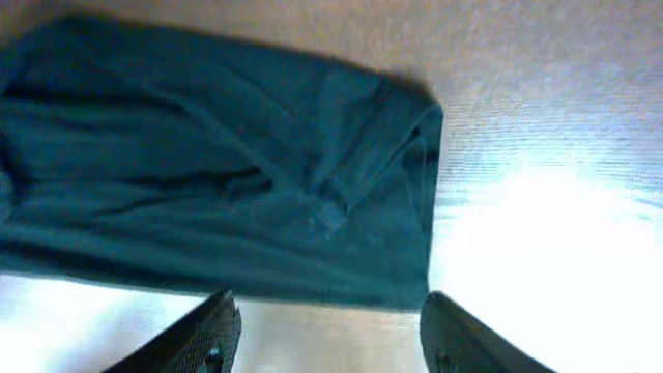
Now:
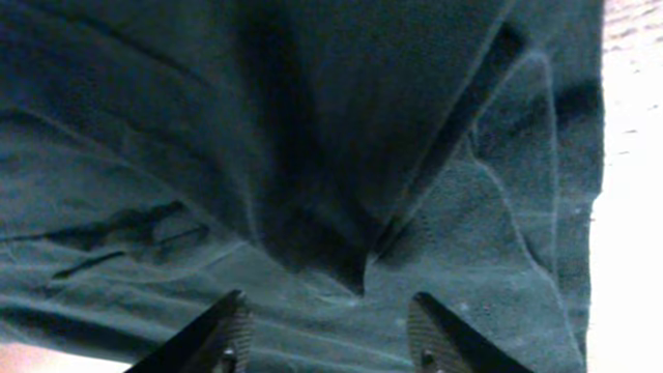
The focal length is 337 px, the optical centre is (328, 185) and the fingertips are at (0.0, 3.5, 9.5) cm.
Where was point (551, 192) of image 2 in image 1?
[421, 187]
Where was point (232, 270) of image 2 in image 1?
[262, 214]
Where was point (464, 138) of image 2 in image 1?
[398, 161]
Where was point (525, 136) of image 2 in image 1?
[416, 164]
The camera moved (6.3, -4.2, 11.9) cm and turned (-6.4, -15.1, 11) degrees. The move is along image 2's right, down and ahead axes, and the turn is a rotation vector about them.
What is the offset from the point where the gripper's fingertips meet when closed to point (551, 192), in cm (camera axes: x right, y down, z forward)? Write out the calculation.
In image 1: (421, 187)
Lens distortion: small
Corrected for the turn = (421, 187) rotated by (6.4, 15.1, -11) degrees = (522, 118)
Shift in y = 118 - 192 = -74 px
Pixels from centre = 118 - 185 = -67 px
Depth = (focal length × move down - pixels from centre × move ahead) / shift = (337 × (-4.2) - (-67) × 11.9) / (-74) = (-1415.4 - (-797.3)) / (-74) = -618.1 / (-74) = 8.4 cm
Right of the camera = (x - centre x) × depth / focal length = (551 - 328) × 8.4 / 337 = 5.6 cm
Down from the camera = (y - centre y) × depth / focal length = (192 - 185) × 8.4 / 337 = 0.2 cm
From the fingertips = (right, down, depth) - fingertips = (5.6, 0.2, 8.4) - (0.0, 3.5, 9.5) = (5.6, -3.3, -1.1) cm
If I closed now, would that point be between the fingertips? no
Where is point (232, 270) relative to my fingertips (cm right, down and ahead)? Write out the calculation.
In image 1: (262, 214)
Lens distortion: small
Corrected for the turn = (262, 214) rotated by (6.4, 15.1, -11) degrees = (354, 180)
Shift in x = 354 - 232 = 122 px
Pixels from centre = 354 - 328 = 26 px
Depth = (focal length × move right - pixels from centre × move ahead) / shift = (337 × 6.3 - 26 × 11.9) / 122 = (2123.1 - 309.4) / 122 = 1813.7 / 122 = 14.9 cm
Right of the camera = (x - centre x) × depth / focal length = (232 - 328) × 14.9 / 337 = -4.2 cm
Down from the camera = (y - centre y) × depth / focal length = (270 - 185) × 14.9 / 337 = 3.8 cm
From the fingertips = (right, down, depth) - fingertips = (-4.2, 3.8, 14.9) - (0.0, 3.5, 9.5) = (-4.2, 0.3, 5.4) cm
If I closed now, would that point be between the fingertips? no
